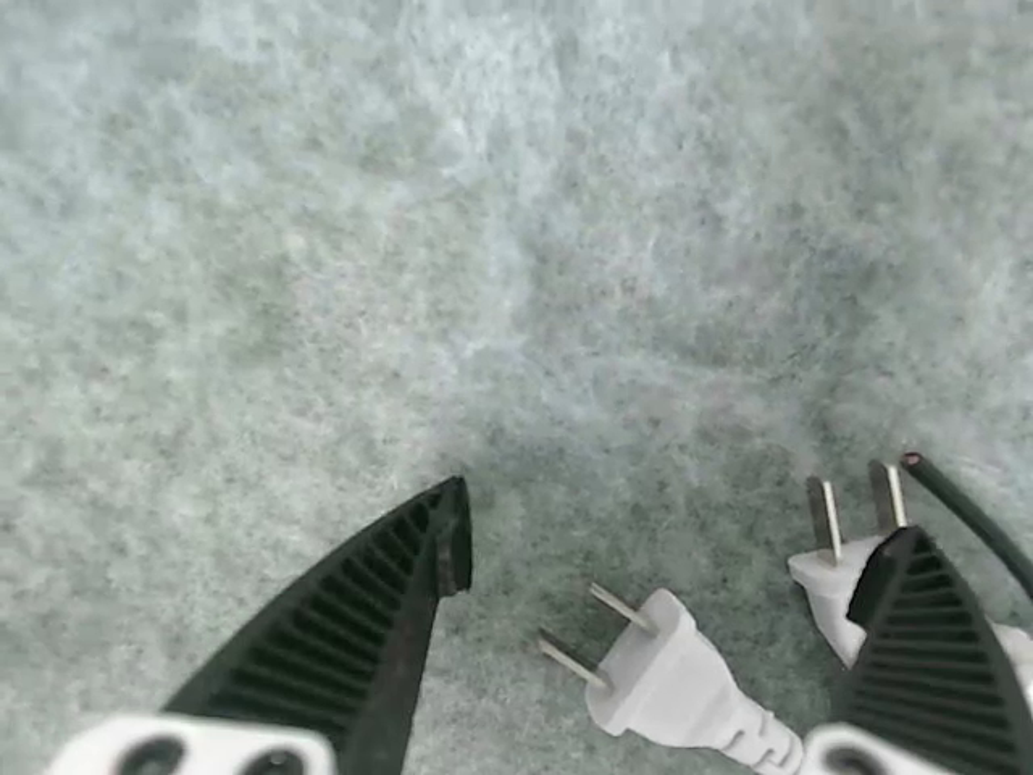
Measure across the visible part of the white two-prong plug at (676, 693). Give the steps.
True span ≈ 1.9 cm
Edges: (635, 730), (720, 656)
Span in the image = √((720 - 635)² + (730 - 656)²) = 113 px
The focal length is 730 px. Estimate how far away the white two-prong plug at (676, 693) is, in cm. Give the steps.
Distance = focal length × true span / span in the image = 730 × 1.9 / 113 = 12.3 cm
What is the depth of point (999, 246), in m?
0.134
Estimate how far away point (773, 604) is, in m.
0.138
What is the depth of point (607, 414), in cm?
12.9
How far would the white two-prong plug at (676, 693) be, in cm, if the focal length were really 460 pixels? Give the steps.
Distance = focal length × true span / span in the image = 460 × 1.9 / 113 = 7.7 cm
